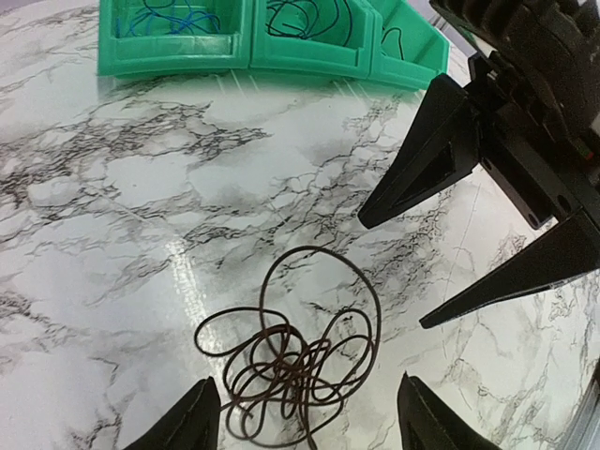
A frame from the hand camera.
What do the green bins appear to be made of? Plastic
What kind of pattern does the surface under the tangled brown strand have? It has a marble-look pattern, white with grey veins.
Roughly how far is pixel x=147, y=213 from the worktop at x=113, y=187 in the actual scene? Give it in mm. Digits only. 31
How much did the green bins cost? The photo can't tell us what the green bins cost.
